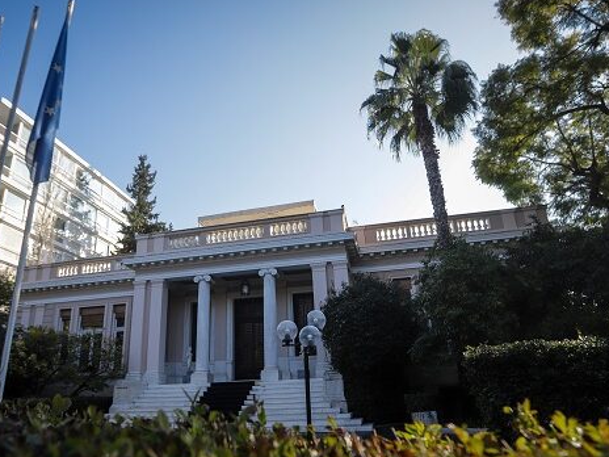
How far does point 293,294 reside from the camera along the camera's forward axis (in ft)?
62.6

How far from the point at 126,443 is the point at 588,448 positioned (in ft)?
6.86

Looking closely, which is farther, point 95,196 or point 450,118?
point 95,196

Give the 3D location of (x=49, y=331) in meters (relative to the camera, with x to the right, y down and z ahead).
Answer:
(-10.15, 4.10, 17.57)

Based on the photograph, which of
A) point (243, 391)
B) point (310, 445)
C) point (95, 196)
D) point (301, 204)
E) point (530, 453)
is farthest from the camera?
point (95, 196)

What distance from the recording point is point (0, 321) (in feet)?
54.1

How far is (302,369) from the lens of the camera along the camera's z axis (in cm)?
1685

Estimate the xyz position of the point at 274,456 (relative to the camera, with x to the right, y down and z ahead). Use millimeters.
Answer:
(-153, 1157, 2315)

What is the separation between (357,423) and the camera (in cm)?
1337

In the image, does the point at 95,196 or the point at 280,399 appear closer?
the point at 280,399

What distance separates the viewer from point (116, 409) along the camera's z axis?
1581 cm

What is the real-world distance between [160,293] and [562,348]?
46.1ft

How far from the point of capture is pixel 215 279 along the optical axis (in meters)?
18.7

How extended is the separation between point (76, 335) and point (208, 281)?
630 cm

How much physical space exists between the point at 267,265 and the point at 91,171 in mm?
34116

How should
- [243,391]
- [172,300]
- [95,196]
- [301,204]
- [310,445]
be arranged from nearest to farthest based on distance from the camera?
[310,445] → [243,391] → [172,300] → [301,204] → [95,196]

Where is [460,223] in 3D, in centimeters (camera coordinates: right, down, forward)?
(613, -18, 1849)

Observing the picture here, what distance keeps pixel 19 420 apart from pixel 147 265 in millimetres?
15662

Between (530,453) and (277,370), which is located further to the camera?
(277,370)

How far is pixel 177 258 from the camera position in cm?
1792

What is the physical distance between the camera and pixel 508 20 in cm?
1547

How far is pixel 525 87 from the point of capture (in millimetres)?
15287

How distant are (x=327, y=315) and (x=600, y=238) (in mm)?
8112
